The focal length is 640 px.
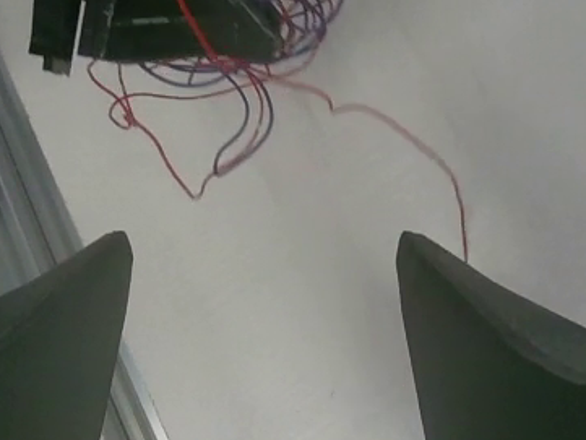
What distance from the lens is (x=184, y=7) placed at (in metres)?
0.238

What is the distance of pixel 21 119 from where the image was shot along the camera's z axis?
0.449m

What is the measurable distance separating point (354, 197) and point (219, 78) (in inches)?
4.67

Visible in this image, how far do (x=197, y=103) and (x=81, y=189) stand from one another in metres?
0.100

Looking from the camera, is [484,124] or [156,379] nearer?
[484,124]

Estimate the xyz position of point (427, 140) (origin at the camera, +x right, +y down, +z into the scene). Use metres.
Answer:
(0.075, -0.045, 0.354)

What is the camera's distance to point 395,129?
1.182 feet

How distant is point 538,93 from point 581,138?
3.3 cm

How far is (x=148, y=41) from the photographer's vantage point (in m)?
0.249

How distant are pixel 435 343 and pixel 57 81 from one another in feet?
1.295

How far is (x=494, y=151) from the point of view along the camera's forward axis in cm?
34.2

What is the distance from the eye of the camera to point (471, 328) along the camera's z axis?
0.102 metres

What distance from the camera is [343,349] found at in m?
0.354

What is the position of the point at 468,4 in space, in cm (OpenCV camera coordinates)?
(9.9, -12.2, 35.6)

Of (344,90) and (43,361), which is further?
(344,90)

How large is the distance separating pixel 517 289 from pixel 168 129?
0.758 ft

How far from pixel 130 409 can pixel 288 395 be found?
10.4cm

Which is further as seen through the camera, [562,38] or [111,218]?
[111,218]

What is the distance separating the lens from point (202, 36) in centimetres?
25.3

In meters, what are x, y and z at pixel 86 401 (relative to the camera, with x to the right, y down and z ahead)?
(-0.038, 0.034, 0.117)

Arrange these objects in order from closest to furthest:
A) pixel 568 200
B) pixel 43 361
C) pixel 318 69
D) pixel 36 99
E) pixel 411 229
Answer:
pixel 43 361 < pixel 568 200 < pixel 411 229 < pixel 318 69 < pixel 36 99

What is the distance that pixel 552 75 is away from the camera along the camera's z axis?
337mm

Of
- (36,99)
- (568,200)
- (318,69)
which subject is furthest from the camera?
(36,99)
